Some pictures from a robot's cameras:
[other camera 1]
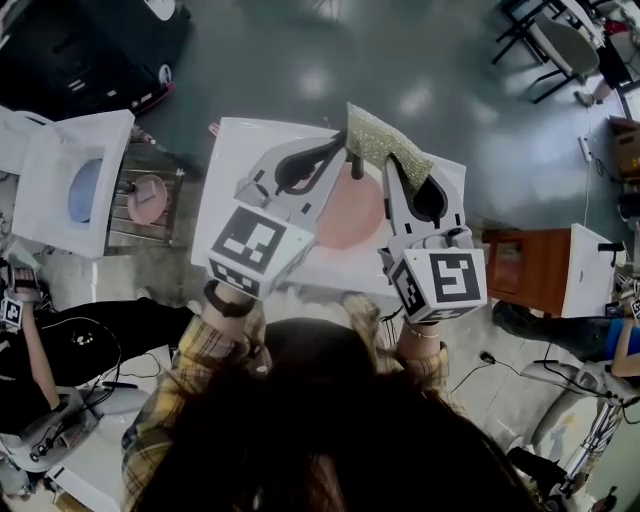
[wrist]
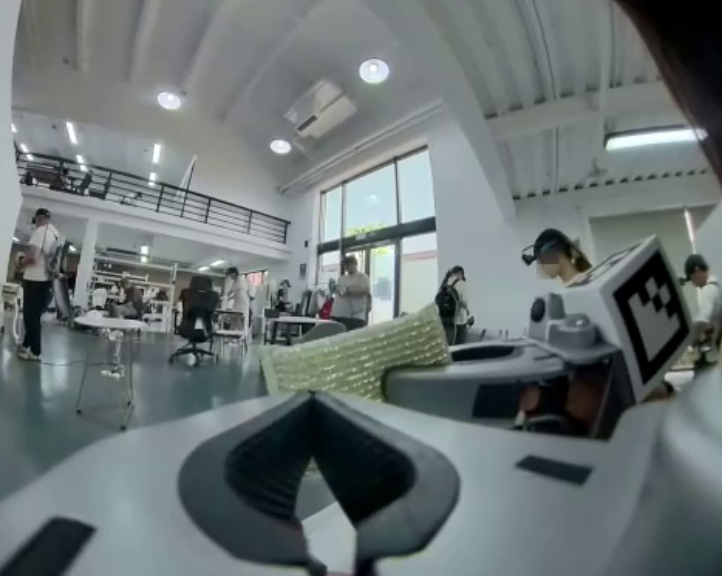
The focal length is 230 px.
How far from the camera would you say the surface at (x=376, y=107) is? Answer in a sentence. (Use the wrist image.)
The z-distance from the camera to the surface at (x=376, y=107) is 4.5m.

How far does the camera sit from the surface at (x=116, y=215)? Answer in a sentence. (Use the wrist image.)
Along the camera's viewing axis, the surface at (x=116, y=215) is 3.1m out.

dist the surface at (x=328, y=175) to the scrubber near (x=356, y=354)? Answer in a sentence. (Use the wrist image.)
The scrubber near (x=356, y=354) lies at a distance from the surface at (x=328, y=175) of about 6.6m.

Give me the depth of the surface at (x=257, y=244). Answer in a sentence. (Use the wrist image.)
Seen from the camera, the surface at (x=257, y=244) lies at a depth of 5.9m.

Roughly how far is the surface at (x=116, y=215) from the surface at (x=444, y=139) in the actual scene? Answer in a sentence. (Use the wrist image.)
The surface at (x=116, y=215) and the surface at (x=444, y=139) are 6.9m apart.

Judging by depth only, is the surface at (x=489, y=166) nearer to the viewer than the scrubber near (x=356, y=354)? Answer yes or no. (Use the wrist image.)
no

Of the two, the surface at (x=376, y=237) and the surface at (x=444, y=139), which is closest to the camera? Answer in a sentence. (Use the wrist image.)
Of the surface at (x=376, y=237) and the surface at (x=444, y=139), the shallower in depth is the surface at (x=444, y=139).

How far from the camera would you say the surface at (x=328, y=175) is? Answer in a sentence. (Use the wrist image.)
The surface at (x=328, y=175) appears at a camera distance of 5.9m.

